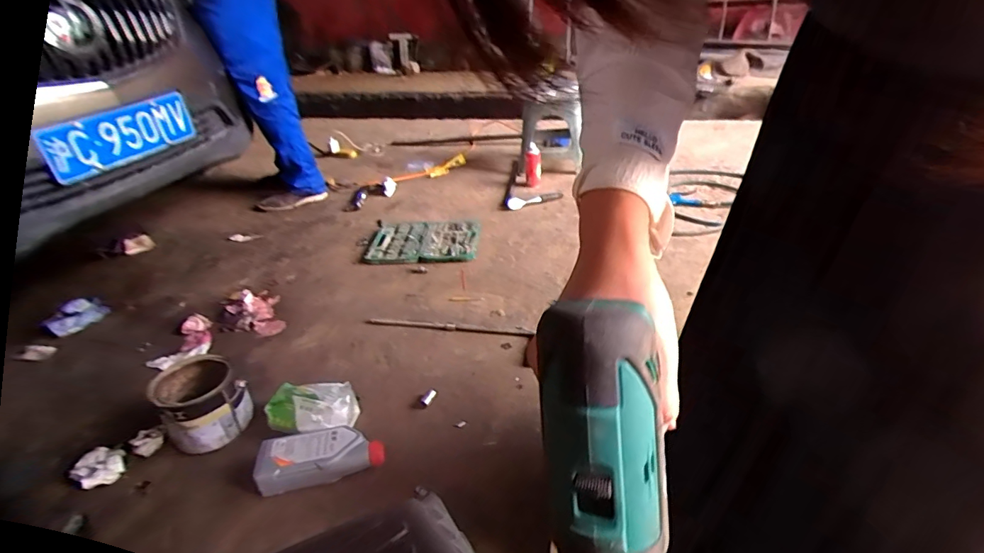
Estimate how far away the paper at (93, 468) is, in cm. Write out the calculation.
Endpoints: (68, 475), (125, 461)
Actual size ≈ 12.3 cm
Size in pixels = √((125 − 68)² + (475 − 461)²) = 59 px
Focal length ≈ 470 px
Depth = focal length × actual size / size in pixels = 470 × 12.3 / 59 = 98.0 cm
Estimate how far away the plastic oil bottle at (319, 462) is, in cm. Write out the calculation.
Endpoints: (252, 471), (382, 443)
Actual size ≈ 26.7 cm
Size in pixels = √((382 − 252)² + (471 − 443)²) = 133 px
Depth = focal length × actual size / size in pixels = 470 × 26.7 / 133 = 94.4 cm
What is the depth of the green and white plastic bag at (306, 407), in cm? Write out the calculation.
Endpoints: (264, 408), (359, 406)
Actual size ≈ 21.0 cm
Size in pixels = √((359 − 264)² + (408 − 406)²) = 95 px
Depth = focal length × actual size / size in pixels = 470 × 21.0 / 95 = 103.9 cm
